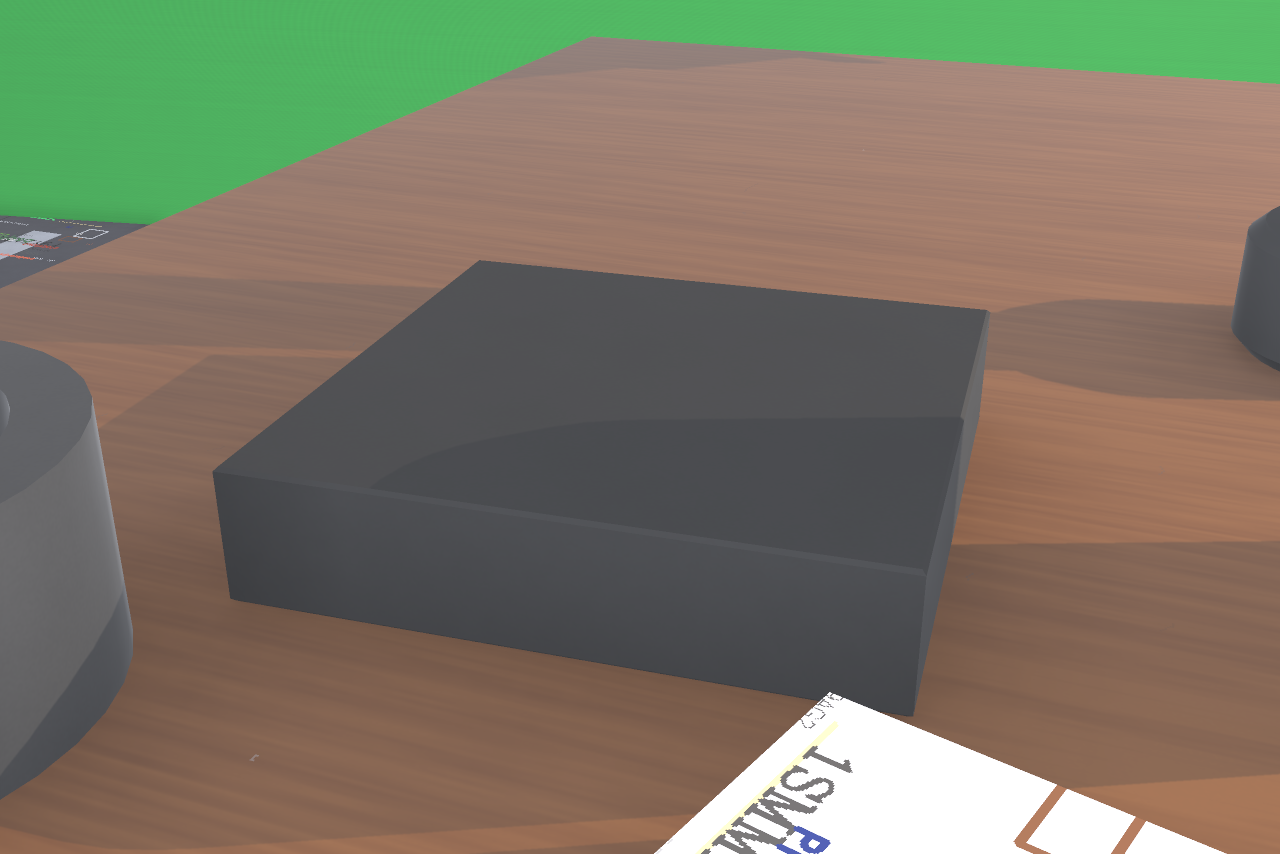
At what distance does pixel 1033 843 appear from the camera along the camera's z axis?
183 millimetres

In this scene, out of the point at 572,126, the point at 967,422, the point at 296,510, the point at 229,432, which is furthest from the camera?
the point at 572,126

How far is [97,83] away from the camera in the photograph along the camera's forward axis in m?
3.14

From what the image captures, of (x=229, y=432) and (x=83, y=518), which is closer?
(x=83, y=518)

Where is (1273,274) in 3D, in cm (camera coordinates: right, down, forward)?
(16.5, -4.0, 38.0)

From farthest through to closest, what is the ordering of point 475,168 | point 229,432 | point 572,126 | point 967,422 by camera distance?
point 572,126, point 475,168, point 229,432, point 967,422

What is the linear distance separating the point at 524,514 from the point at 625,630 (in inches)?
1.09

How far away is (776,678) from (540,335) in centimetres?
11.2

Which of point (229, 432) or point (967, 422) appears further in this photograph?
point (229, 432)

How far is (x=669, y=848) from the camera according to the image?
183mm

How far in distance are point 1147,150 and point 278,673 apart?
0.47 m

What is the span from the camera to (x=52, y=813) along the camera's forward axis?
0.747ft

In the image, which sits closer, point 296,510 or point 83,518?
point 83,518

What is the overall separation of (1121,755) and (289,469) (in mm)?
155

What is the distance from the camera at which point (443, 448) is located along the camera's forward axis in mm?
279

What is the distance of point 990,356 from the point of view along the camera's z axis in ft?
1.31

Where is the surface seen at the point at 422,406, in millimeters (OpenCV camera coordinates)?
(-44, -4, 297)

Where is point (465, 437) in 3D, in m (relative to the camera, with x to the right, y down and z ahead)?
(-0.034, 0.002, 0.283)

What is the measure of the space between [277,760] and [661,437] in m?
0.09

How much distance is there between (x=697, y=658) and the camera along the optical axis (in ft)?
0.84

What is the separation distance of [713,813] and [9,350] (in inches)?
6.60

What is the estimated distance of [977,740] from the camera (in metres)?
0.24

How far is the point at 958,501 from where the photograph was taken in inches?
12.22
